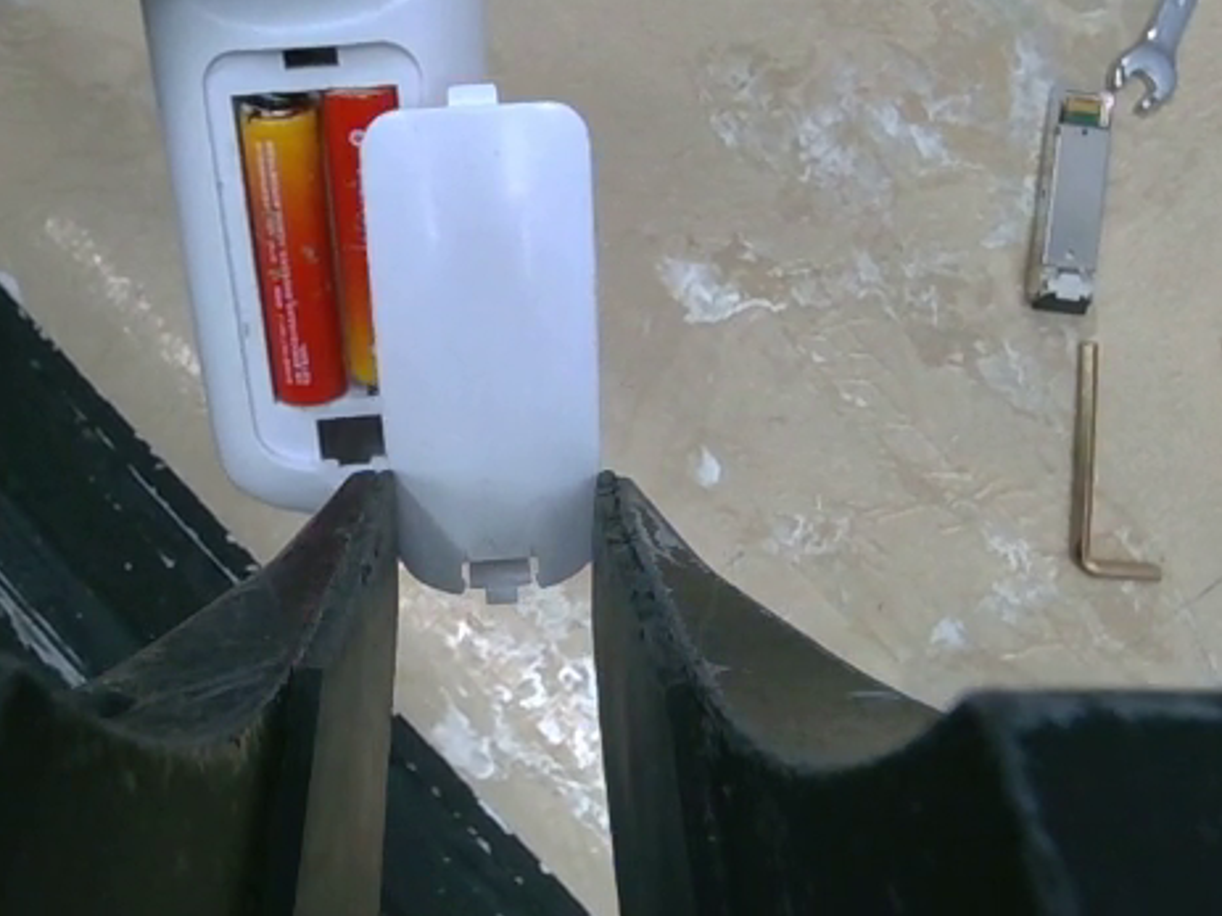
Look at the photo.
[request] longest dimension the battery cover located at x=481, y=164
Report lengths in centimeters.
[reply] 7
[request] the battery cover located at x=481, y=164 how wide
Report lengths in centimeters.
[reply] 3
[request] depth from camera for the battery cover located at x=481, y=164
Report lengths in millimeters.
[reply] 135
